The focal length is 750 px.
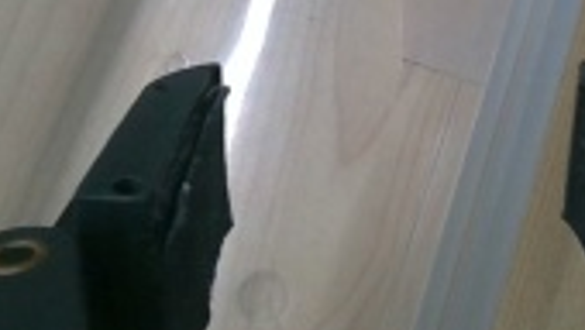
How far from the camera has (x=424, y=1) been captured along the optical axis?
17.9 centimetres

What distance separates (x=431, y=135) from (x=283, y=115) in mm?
35

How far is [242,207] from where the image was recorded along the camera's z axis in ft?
0.58

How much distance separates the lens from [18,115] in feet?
0.61

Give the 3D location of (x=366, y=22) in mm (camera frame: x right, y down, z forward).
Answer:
(18, -35, 180)

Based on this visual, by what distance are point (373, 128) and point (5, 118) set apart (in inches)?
3.58

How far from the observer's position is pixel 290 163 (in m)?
0.18

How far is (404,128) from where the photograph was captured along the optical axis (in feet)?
0.57

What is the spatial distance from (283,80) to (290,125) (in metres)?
0.01

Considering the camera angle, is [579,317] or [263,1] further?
[263,1]

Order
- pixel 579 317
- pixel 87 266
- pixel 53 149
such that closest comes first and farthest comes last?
pixel 87 266 < pixel 579 317 < pixel 53 149

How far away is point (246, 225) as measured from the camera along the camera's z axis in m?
0.18

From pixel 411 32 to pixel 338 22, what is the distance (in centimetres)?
1.8

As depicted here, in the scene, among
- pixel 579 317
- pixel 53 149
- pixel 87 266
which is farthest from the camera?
pixel 53 149

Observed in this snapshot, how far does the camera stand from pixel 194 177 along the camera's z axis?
8.4 cm

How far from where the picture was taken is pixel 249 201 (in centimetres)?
17.7

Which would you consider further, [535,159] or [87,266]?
[535,159]

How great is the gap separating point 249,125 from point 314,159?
1.8 centimetres

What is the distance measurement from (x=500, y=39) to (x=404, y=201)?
4.5cm

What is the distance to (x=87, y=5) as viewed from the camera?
0.19 metres

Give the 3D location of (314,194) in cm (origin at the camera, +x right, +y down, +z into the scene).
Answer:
(0.5, 0.6, 17.5)

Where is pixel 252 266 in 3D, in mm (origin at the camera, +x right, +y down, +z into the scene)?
(-9, 23, 174)
